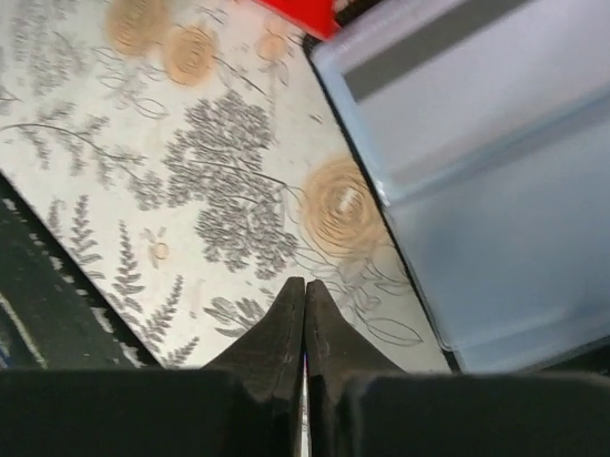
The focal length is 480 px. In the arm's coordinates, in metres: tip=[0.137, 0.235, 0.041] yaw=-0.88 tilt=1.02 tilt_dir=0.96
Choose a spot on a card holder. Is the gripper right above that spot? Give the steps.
Card holder: at (579, 223)
Going straight down, the gripper lands at: (347, 287)
Offset right in the image ≈ 0.079 m
Offset up in the image ≈ 0.020 m
Image right, in the arm's axes = (cos(yaw), sin(yaw)) = (cos(-0.88), sin(-0.88)) = (0.637, -0.771)
Image up, in the arm's axes = (-sin(yaw), cos(yaw)) = (0.771, 0.637)
Move = offset right * image right + offset up * image up = 0.079 * (0.637, -0.771) + 0.020 * (0.771, 0.637) = (0.066, -0.048) m
New position = tip + move = (0.137, 0.235) + (0.066, -0.048) = (0.203, 0.187) m
Length of the move = sqrt(0.066^2 + (-0.048)^2) = 0.082 m
Lined up (within 0.02 m)? 0.082 >= 0.02, so no
